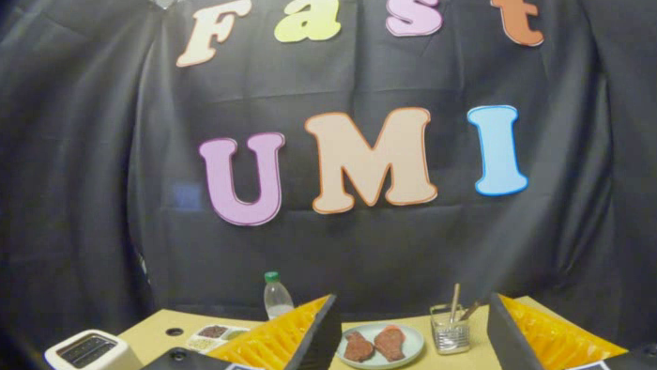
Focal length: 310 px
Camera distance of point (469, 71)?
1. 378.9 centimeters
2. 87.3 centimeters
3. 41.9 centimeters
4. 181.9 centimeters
2
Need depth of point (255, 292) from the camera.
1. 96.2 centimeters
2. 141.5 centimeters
1
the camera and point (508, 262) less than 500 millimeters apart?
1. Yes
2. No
2
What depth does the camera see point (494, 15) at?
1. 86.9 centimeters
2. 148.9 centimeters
1
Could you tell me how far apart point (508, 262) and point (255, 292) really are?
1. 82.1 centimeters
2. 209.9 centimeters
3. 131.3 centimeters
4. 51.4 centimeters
1
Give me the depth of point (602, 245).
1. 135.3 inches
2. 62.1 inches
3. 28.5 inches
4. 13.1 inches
3
